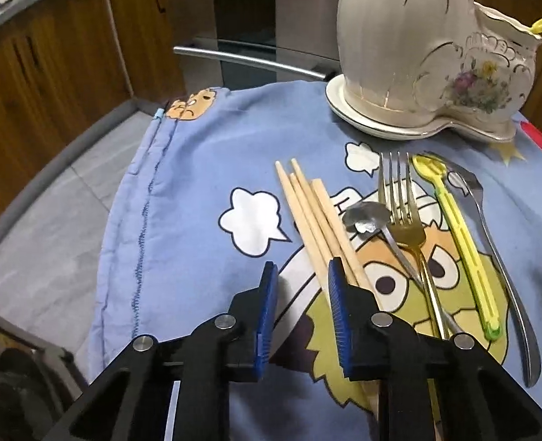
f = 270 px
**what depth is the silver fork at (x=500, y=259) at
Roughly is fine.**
12 cm

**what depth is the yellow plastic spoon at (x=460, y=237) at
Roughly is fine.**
13 cm

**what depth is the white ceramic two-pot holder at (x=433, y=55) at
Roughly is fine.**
11 cm

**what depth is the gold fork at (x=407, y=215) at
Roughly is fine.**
15 cm

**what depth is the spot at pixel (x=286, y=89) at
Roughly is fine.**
23 cm

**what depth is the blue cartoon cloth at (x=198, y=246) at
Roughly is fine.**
14 cm

